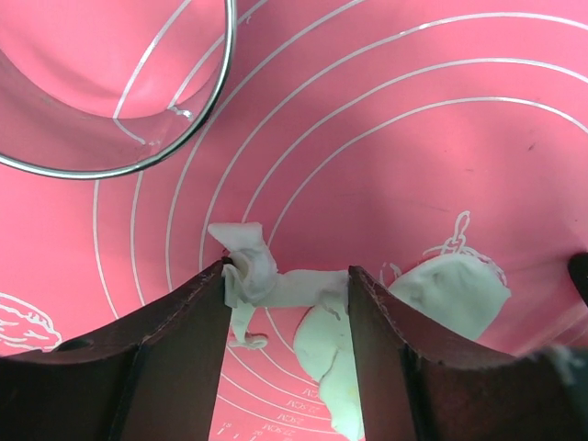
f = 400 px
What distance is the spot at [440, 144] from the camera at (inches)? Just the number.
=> 5.1
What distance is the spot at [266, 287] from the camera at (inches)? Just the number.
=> 5.9
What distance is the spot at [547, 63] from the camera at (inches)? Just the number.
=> 4.6
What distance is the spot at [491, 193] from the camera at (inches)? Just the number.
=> 5.6
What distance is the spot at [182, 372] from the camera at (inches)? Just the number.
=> 3.5
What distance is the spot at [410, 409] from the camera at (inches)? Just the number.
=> 2.4
